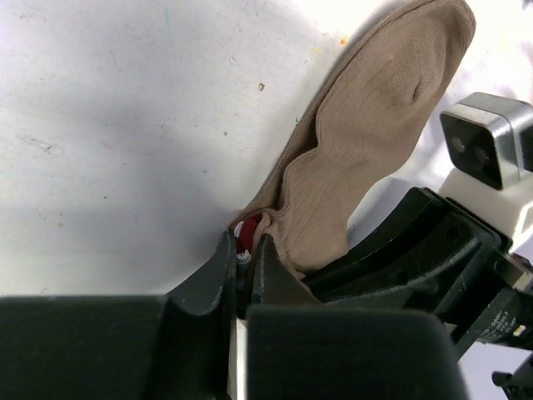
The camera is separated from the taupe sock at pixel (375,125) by 17.1 cm.
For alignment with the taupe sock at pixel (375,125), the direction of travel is right.
